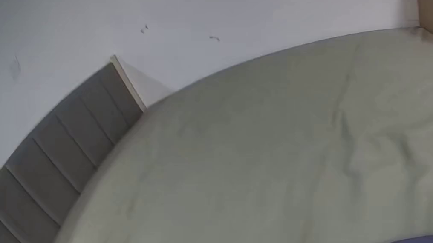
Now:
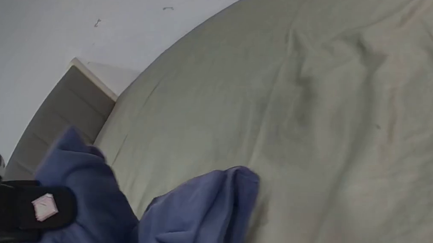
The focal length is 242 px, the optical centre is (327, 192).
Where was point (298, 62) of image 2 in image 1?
[346, 151]
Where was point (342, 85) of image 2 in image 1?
[386, 188]
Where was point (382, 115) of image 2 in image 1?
[419, 227]
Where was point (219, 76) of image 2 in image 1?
[262, 137]
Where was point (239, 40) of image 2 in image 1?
[284, 101]
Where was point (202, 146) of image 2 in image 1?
[243, 209]
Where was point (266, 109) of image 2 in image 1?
[313, 193]
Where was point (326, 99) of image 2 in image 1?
[371, 199]
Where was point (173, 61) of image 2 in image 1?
[211, 96]
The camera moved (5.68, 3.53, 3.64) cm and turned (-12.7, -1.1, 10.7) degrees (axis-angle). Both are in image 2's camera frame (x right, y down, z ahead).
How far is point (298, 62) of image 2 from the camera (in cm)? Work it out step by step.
Match in image 1: (346, 151)
Lens distortion: too large to triangulate
Depth by eye ≈ 31.0 cm
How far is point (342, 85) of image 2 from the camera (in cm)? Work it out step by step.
Match in image 1: (386, 188)
Lens distortion: too large to triangulate
Depth by eye ≈ 25.8 cm
